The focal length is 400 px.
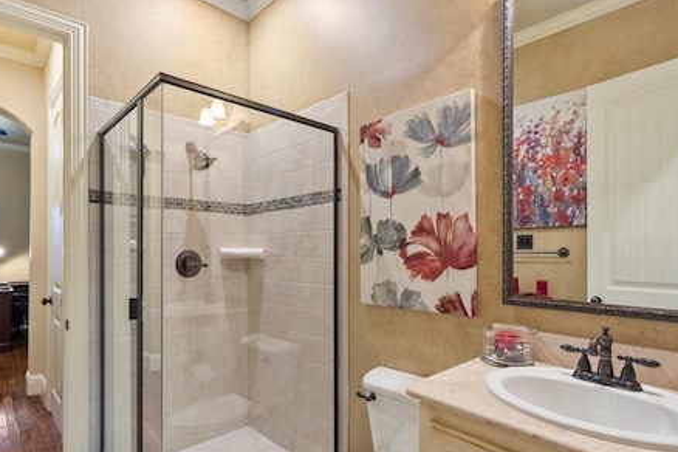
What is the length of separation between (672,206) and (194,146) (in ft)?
6.73

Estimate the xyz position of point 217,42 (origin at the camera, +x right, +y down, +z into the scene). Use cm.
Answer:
(-80, -118, 262)

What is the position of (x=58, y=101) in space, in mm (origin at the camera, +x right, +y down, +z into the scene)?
(-2077, -907, 2885)

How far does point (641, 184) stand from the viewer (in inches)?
48.5

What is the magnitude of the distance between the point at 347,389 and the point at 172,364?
3.09 feet

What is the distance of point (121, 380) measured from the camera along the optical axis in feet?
6.05

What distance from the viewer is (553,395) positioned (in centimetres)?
118

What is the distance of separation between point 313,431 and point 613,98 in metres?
1.99

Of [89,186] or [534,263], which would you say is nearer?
[534,263]

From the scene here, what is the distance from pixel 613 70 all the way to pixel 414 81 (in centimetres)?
74

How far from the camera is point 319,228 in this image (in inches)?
84.2

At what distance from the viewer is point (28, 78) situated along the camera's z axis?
329 centimetres

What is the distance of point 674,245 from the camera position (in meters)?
1.17

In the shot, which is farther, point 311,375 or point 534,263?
point 311,375

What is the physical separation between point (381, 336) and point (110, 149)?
5.47 ft

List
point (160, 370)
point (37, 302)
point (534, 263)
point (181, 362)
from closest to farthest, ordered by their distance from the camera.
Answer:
point (534, 263) → point (160, 370) → point (181, 362) → point (37, 302)

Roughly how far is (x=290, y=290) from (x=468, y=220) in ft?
3.74

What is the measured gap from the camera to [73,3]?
2.05 m

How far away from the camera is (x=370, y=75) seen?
6.54ft

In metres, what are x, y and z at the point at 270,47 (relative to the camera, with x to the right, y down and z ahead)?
(-0.45, -1.13, 2.60)

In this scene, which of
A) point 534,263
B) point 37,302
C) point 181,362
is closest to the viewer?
point 534,263

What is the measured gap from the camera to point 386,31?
76.4 inches

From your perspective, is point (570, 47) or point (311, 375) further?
point (311, 375)
